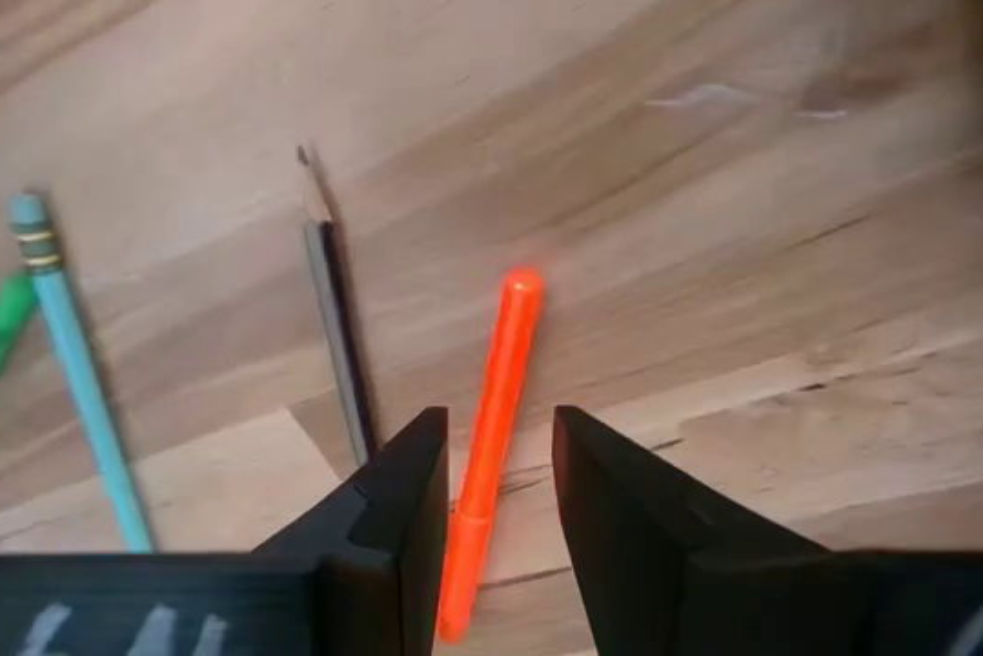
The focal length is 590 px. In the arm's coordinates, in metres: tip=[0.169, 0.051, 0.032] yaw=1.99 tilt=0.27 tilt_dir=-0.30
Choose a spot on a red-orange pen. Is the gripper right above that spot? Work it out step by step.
Red-orange pen: at (470, 527)
Going straight down, the gripper lands at: (526, 319)
Error right in the image ~ -0.010 m
Error up in the image ~ -0.070 m
Image right, in the arm's axes = (cos(yaw), sin(yaw)) = (cos(1.99), sin(1.99)) = (-0.407, 0.913)
Image up, in the arm's axes = (-sin(yaw), cos(yaw)) = (-0.913, -0.407)
Move = error right * image right + error up * image up = -0.010 * (-0.407, 0.913) + (-0.070) * (-0.913, -0.407) = (0.068, 0.019) m
Goal = tip + move = (0.169, 0.051) + (0.068, 0.019) = (0.237, 0.070) m
Distance to move = sqrt(0.068**2 + 0.019**2) = 0.071 m
Lined up (within 0.02 m)? 0.071 >= 0.02, so no
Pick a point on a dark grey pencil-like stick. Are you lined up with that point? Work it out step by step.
Dark grey pencil-like stick: at (321, 226)
Going straight down, the gripper lands at: (526, 319)
Error right in the image ~ -0.051 m
Error up in the image ~ 0.019 m
Image right, in the arm's axes = (cos(yaw), sin(yaw)) = (cos(1.99), sin(1.99)) = (-0.407, 0.913)
Image up, in the arm's axes = (-sin(yaw), cos(yaw)) = (-0.913, -0.407)
Move = error right * image right + error up * image up = -0.051 * (-0.407, 0.913) + 0.019 * (-0.913, -0.407) = (0.003, -0.054) m
Goal = tip + move = (0.169, 0.051) + (0.003, -0.054) = (0.172, -0.003) m
Distance to move = sqrt(0.003**2 + (-0.054)**2) = 0.054 m
Lined up (within 0.02 m)? 0.054 >= 0.02, so no
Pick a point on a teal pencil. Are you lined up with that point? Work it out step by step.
Teal pencil: at (30, 217)
Going straight down, the gripper lands at: (526, 319)
Error right in the image ~ -0.130 m
Error up in the image ~ 0.016 m
Image right, in the arm's axes = (cos(yaw), sin(yaw)) = (cos(1.99), sin(1.99)) = (-0.407, 0.913)
Image up, in the arm's axes = (-sin(yaw), cos(yaw)) = (-0.913, -0.407)
Move = error right * image right + error up * image up = -0.130 * (-0.407, 0.913) + 0.016 * (-0.913, -0.407) = (0.038, -0.125) m
Goal = tip + move = (0.169, 0.051) + (0.038, -0.125) = (0.207, -0.074) m
Distance to move = sqrt(0.038**2 + (-0.125)**2) = 0.131 m
Lined up (within 0.02 m)? 0.131 >= 0.02, so no
